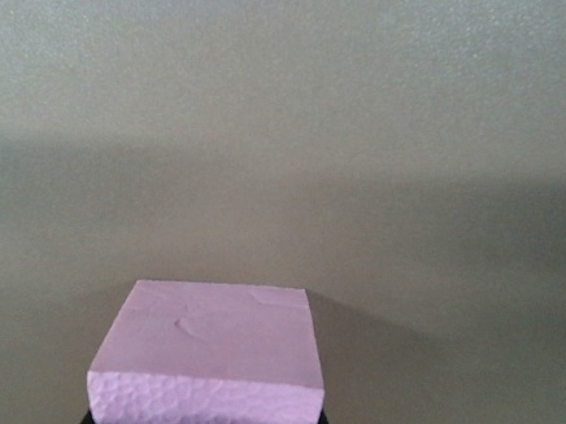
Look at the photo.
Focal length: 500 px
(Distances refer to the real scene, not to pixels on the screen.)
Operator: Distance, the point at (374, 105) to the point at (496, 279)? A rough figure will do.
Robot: Approximately 7 cm
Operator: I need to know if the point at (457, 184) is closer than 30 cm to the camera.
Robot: Yes
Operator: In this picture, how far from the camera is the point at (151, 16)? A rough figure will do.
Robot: Approximately 16 cm
